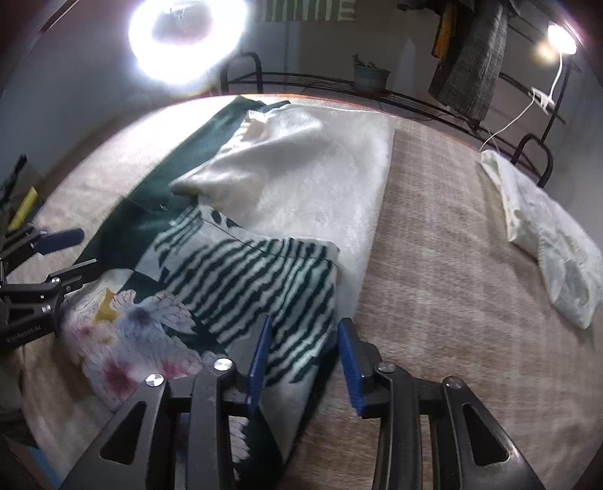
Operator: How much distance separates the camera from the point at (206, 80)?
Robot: approximately 0.409 metres
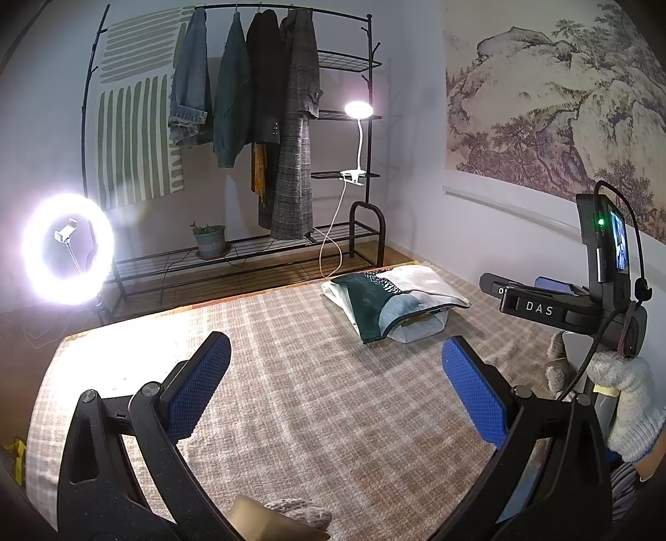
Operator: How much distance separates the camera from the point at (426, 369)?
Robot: approximately 0.390 metres
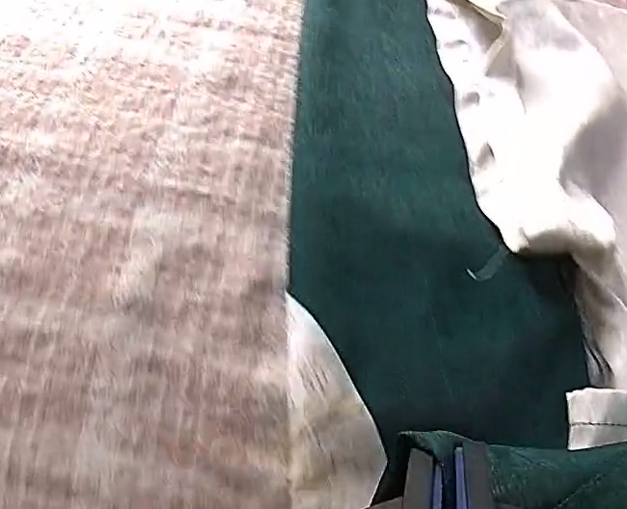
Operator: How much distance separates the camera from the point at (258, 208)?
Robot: approximately 0.200 metres
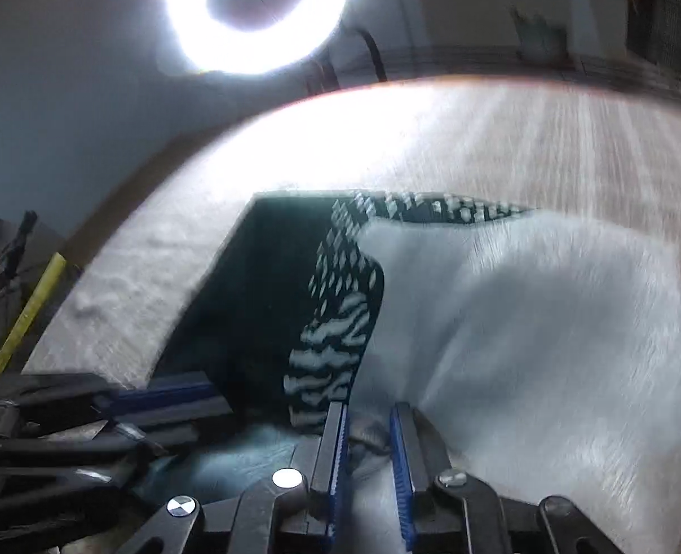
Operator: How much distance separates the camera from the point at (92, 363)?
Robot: approximately 0.239 metres
